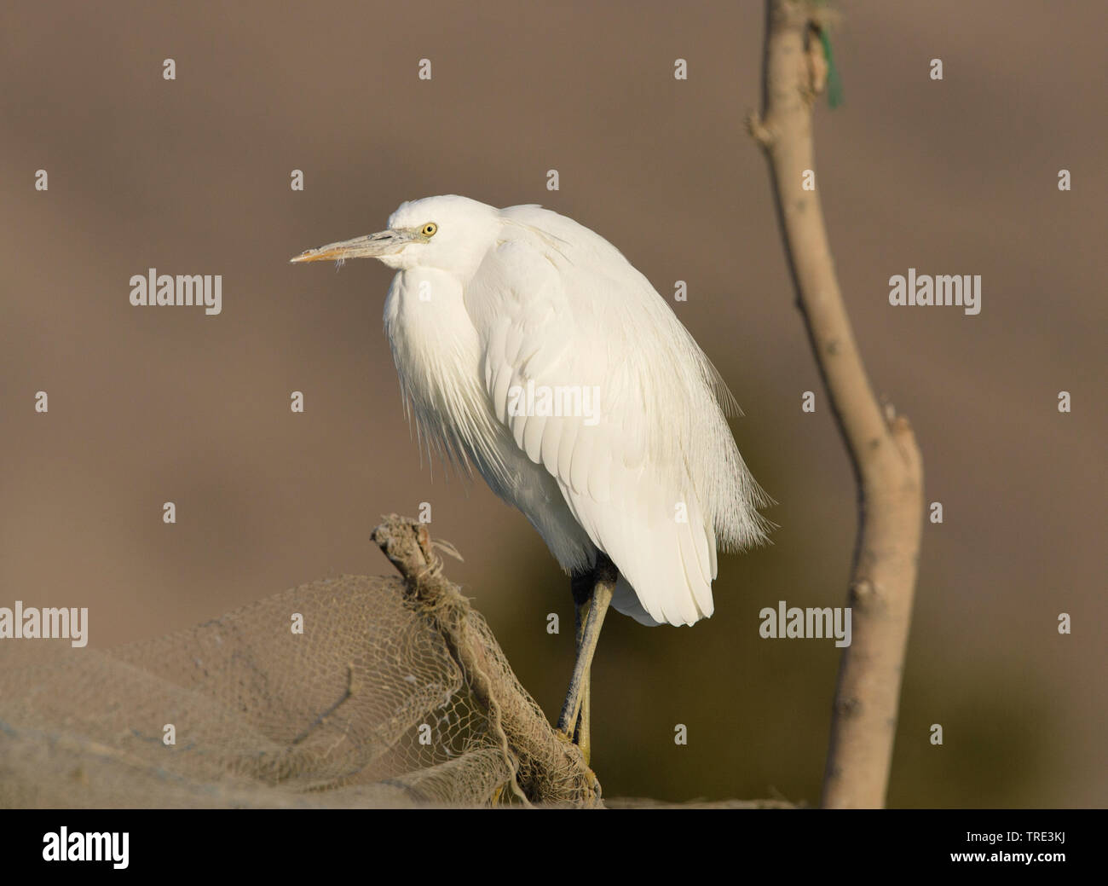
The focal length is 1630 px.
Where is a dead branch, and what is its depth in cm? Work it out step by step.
Pixel: (487, 674)
Endpoints: (386, 517), (576, 805)
Size in the image = sqrt((576 - 386)^2 + (805 - 517)^2) = 345 px
Real size: about 21.8 cm
Distance from the camera = focal length * real size / size in the image = 1630 * 21.8 / 345 = 103.0 cm
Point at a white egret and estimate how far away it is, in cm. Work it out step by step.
Pixel: (566, 403)
Endpoints: (420, 199), (712, 608)
Size in the image = sqrt((712 - 420)^2 + (608 - 199)^2) = 503 px
Real size: about 36.7 cm
Distance from the camera = focal length * real size / size in the image = 1630 * 36.7 / 503 = 118.9 cm
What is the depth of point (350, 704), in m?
1.01
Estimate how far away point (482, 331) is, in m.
1.18
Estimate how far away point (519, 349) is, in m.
1.16
